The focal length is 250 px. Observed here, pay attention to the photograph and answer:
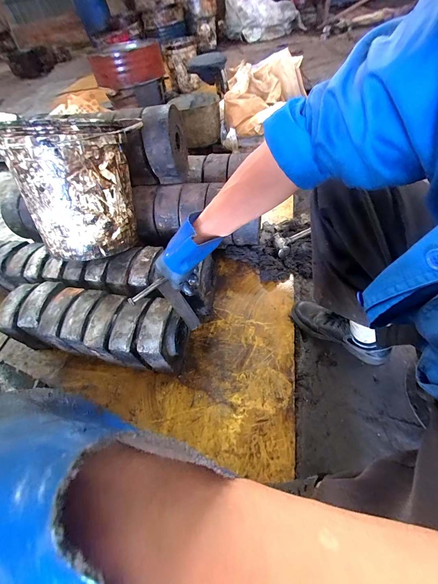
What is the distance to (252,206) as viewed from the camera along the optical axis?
0.414 metres

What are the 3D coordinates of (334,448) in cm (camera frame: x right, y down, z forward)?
(25.3, 34.4, 55.7)

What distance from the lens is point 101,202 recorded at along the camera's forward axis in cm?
67.3

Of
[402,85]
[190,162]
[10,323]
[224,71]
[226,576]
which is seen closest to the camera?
[226,576]

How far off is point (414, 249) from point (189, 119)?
1.280 meters

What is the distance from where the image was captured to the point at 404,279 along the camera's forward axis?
24.8 cm

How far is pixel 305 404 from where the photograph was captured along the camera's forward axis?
2.035ft

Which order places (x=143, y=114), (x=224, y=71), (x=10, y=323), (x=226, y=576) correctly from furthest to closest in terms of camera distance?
(x=224, y=71) > (x=143, y=114) > (x=10, y=323) > (x=226, y=576)

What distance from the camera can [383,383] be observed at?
0.630 meters

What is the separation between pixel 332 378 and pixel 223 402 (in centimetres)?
28.5

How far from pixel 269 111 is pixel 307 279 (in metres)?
0.899

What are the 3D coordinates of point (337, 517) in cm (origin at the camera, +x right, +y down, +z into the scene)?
(4.8, 9.1, 10.3)

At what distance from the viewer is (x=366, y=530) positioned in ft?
0.329

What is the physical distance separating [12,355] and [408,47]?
107.6 cm

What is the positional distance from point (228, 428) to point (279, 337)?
0.278 metres

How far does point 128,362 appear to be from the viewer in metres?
0.659

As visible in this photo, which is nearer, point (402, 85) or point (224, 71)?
point (402, 85)

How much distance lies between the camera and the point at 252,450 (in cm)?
57.9

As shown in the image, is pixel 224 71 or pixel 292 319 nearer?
pixel 292 319

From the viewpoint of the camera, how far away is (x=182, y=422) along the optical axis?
634 mm

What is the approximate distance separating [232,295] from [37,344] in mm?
609

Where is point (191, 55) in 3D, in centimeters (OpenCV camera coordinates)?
(-22.1, -188.0, 202.2)

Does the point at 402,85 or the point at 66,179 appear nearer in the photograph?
the point at 402,85
